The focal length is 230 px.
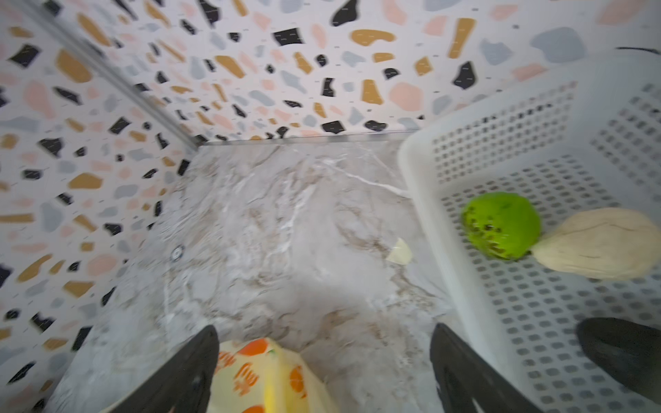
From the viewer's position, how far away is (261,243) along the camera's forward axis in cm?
46.6

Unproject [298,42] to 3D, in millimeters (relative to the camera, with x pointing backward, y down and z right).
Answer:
(-389, -254, -45)

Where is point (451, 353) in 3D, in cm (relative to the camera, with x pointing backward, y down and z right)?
(-8.0, 4.8, 4.3)

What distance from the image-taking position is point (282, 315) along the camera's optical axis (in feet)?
1.24

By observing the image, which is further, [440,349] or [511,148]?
[511,148]

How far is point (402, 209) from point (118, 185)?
29.49 inches

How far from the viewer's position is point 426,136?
0.30m

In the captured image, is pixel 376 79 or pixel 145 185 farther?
pixel 145 185

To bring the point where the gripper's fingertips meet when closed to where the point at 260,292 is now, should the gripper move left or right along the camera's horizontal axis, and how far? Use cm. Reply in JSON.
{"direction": "left", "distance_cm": 11.5}

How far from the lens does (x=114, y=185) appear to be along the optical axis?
63.2 cm

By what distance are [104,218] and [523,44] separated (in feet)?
3.06

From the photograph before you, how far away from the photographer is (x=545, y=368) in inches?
9.21

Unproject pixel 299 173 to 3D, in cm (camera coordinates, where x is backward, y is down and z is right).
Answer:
(-51.3, -6.3, -5.8)

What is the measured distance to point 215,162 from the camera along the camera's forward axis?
0.68 m

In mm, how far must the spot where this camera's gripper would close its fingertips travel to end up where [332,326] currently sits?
272

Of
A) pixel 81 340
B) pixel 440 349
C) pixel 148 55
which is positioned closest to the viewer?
pixel 440 349

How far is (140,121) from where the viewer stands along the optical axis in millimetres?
666

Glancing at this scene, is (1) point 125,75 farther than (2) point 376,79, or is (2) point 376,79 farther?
(1) point 125,75

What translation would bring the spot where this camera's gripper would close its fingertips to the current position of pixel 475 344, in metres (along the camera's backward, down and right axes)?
(-0.093, 0.056, 0.123)

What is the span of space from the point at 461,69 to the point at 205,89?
1.790 feet

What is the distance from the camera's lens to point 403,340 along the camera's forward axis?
11.66 inches

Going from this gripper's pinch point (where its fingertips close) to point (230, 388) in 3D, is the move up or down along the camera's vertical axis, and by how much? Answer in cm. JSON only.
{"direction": "down", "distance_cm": 13.1}

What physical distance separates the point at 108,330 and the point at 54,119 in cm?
47.1

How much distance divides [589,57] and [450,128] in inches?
5.94

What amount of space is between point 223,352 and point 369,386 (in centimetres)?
18.3

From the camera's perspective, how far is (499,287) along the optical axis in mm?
276

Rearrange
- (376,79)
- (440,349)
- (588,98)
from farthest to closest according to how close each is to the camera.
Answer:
(376,79) → (588,98) → (440,349)
